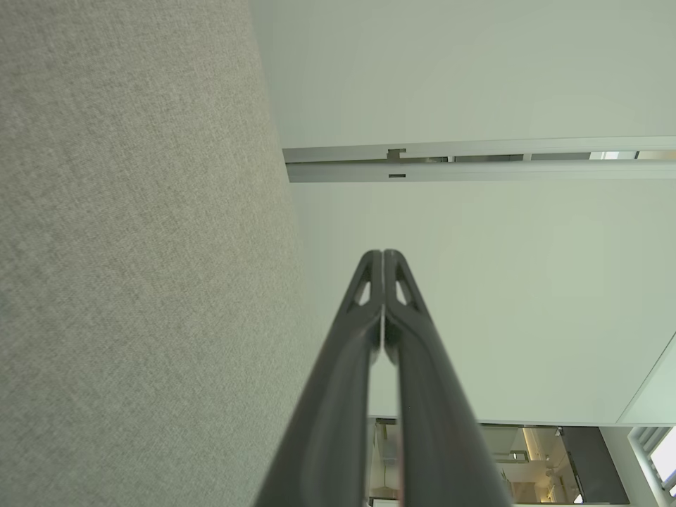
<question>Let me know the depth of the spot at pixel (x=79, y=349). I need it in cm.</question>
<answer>Approximately 15.5cm.</answer>
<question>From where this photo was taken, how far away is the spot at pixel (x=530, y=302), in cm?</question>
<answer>Approximately 80.3cm.</answer>
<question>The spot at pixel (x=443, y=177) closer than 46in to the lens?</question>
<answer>Yes.</answer>
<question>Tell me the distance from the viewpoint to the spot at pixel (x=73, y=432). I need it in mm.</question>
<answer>Approximately 153mm.</answer>
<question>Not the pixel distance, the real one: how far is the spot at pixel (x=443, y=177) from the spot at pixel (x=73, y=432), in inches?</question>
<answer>Approximately 25.6in.</answer>
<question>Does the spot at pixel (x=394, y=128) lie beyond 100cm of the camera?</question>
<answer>No.</answer>
